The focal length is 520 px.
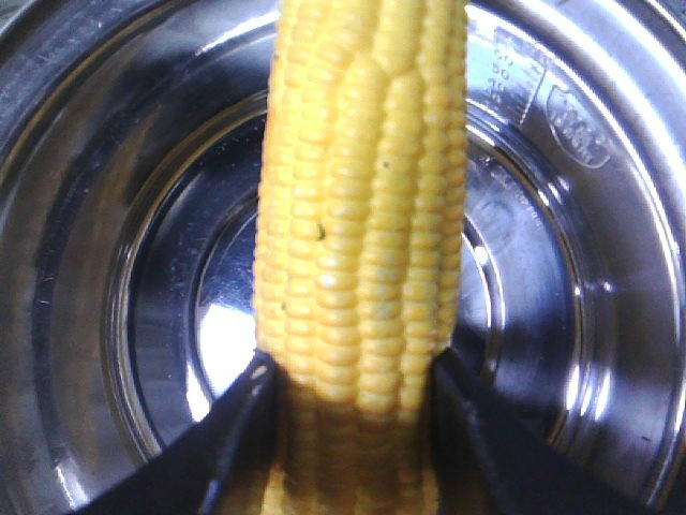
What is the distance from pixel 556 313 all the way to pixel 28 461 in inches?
7.32

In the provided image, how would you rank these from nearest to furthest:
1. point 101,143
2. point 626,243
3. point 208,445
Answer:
1. point 208,445
2. point 626,243
3. point 101,143

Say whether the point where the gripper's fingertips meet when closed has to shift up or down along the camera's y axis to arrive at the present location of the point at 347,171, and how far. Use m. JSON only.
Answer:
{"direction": "up", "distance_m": 0.046}

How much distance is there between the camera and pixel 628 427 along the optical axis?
168 mm

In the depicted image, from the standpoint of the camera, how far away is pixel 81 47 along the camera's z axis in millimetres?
162

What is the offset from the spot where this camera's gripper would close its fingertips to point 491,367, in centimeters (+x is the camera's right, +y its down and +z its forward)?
(5.5, 1.5, 8.4)

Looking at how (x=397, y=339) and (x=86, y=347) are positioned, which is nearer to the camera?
(x=397, y=339)

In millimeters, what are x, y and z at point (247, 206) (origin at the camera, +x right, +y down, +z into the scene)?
(-42, -17, 222)

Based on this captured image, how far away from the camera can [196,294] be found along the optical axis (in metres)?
0.222

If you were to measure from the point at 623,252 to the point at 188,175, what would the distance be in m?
0.161

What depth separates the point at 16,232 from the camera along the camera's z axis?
0.574 ft

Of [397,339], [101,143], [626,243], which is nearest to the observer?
[397,339]

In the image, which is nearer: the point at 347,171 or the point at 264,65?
the point at 347,171

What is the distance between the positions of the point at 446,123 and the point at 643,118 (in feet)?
0.249

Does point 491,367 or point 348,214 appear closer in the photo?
point 348,214

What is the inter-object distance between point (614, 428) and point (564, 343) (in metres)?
0.031

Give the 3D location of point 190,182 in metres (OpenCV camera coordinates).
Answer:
(-0.064, -0.026, 0.215)

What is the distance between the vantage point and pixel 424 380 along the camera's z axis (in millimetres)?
103

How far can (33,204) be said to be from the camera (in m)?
0.177

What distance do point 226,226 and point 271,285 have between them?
12.2 centimetres

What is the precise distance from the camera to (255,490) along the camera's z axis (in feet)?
0.315

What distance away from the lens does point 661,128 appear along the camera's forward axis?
5.58 inches

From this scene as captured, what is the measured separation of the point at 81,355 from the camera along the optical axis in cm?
19.8

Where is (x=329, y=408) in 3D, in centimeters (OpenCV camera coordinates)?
(-0.3, 3.1, 10.0)

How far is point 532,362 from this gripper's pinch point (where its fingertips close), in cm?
10.4

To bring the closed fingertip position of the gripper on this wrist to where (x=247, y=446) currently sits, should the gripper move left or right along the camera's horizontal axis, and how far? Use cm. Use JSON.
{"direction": "left", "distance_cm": 1.7}
